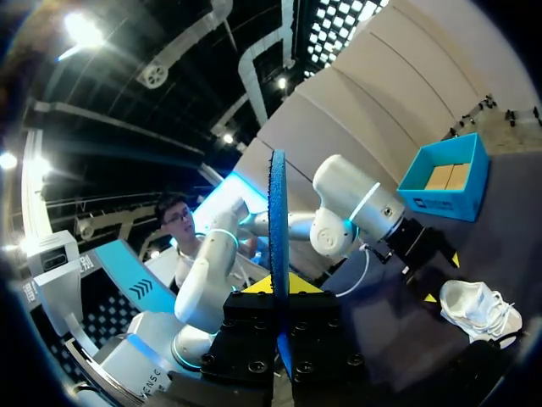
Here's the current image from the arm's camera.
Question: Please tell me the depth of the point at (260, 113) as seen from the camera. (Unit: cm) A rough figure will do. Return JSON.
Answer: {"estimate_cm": 599}

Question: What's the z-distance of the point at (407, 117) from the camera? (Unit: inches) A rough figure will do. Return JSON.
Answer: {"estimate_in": 66}

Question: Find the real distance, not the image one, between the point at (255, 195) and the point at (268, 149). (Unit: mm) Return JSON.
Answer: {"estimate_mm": 526}

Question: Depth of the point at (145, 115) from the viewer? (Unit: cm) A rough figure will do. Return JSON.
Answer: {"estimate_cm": 333}

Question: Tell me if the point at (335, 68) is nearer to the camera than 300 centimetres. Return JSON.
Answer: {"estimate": true}

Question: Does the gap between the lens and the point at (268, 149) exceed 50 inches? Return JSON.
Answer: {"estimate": true}

